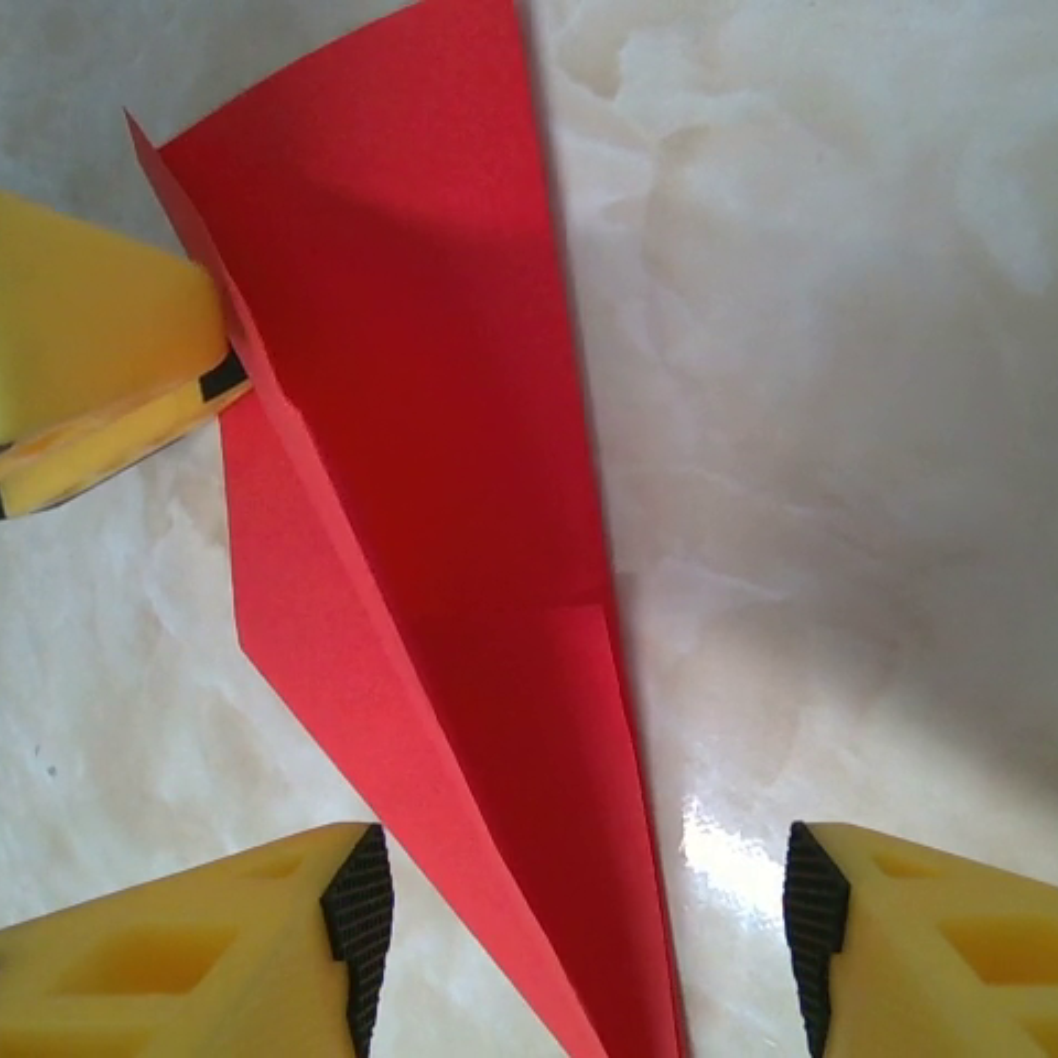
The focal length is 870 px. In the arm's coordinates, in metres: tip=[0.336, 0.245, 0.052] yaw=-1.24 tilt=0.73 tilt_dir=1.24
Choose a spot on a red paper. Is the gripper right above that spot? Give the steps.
Red paper: at (430, 616)
Going straight down, the gripper lands at: (749, 772)
Error right in the image ≈ -0.057 m
Error up in the image ≈ 0.019 m
Image right, in the arm's axes = (cos(yaw), sin(yaw)) = (cos(-1.24), sin(-1.24)) = (0.325, -0.946)
Image up, in the arm's axes = (-sin(yaw), cos(yaw)) = (0.946, 0.325)
Move = error right · image right + error up · image up = -0.057 · (0.325, -0.946) + 0.019 · (0.946, 0.325) = (-0.001, 0.060) m
Target = tip + move = (0.336, 0.245) + (-0.001, 0.060) = (0.335, 0.305) m
Distance to move = √((-0.001)² + 0.060²) = 0.060 m
Lined up (within 0.02 m)? 0.060 ≥ 0.02, so no
